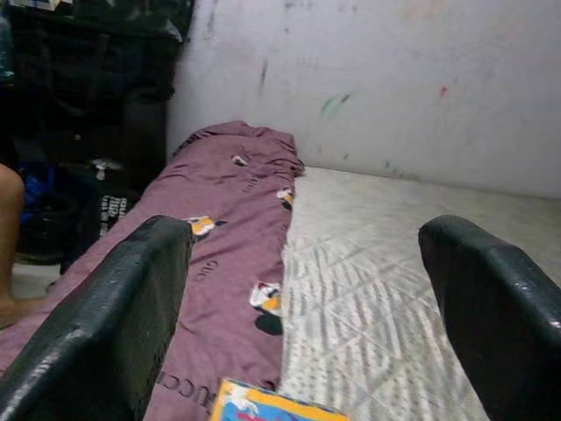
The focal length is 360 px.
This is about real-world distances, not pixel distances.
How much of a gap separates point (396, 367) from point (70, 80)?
1.11m

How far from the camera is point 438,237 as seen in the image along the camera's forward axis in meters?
0.09

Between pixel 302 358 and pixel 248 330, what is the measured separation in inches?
3.89

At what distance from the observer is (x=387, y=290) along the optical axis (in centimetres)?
76.7

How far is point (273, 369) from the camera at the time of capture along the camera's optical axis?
20.96 inches

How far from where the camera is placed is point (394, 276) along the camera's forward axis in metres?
0.82

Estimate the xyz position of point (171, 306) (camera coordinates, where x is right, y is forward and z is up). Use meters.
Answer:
(-0.027, 0.086, -0.024)

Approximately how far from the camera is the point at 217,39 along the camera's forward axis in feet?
4.37

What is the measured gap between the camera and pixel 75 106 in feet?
3.51

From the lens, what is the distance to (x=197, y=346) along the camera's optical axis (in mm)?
527

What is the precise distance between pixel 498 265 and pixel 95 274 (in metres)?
0.08

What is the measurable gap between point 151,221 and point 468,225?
0.08 m

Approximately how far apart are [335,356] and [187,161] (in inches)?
32.81

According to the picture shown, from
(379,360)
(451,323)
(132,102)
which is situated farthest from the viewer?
(132,102)

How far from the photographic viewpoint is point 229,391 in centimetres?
46.6

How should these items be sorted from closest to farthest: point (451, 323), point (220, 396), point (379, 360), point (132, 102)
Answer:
point (451, 323) < point (220, 396) < point (379, 360) < point (132, 102)

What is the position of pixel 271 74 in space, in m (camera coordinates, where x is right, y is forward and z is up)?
(-0.039, 1.370, 0.510)

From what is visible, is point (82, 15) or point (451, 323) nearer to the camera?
point (451, 323)

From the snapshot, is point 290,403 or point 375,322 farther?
point 375,322

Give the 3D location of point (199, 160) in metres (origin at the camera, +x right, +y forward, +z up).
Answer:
(-0.278, 1.212, 0.159)

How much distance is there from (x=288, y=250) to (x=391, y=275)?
0.24 meters

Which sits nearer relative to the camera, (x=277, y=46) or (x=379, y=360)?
(x=379, y=360)

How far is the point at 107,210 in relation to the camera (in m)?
1.19
